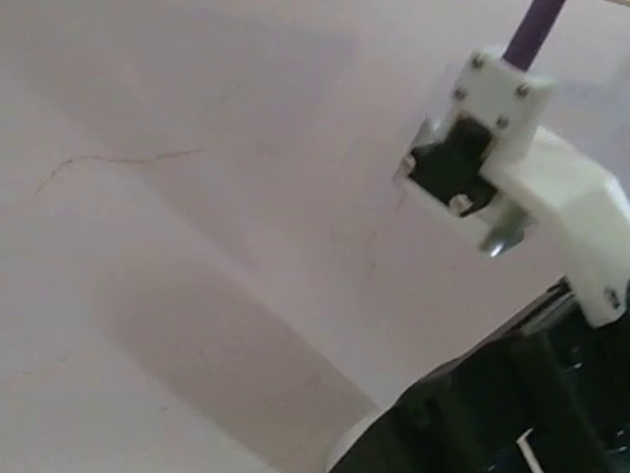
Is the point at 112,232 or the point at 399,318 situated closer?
the point at 112,232

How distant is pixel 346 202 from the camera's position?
1.264 feet

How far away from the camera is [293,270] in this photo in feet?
1.100

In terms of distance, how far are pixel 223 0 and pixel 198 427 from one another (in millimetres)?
300

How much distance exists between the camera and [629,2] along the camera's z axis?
32.75 inches

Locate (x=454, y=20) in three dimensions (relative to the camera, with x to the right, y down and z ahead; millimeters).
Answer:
(113, -175, 590)

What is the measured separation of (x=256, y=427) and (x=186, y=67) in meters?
0.219

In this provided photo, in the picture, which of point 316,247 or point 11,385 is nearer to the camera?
point 11,385

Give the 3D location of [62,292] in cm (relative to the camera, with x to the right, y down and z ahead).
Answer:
(-10.2, 2.2, 27.3)

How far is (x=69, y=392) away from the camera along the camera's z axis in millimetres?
247

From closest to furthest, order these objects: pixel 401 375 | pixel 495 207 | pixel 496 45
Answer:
pixel 495 207 < pixel 401 375 < pixel 496 45

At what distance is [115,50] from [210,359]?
0.632 ft

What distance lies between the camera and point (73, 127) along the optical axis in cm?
33.2

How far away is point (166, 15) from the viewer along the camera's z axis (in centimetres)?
42.3

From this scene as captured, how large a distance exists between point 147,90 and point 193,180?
0.064 m

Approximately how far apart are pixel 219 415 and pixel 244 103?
0.648 ft

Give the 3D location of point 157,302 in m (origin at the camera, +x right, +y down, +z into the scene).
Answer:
(-0.067, 0.028, 0.290)

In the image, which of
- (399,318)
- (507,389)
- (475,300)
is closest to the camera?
(507,389)

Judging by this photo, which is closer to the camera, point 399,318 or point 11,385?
point 11,385

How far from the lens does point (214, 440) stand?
0.260 meters

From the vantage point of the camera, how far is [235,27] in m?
0.447

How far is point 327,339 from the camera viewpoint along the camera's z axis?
317mm

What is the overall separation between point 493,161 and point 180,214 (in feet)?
0.575
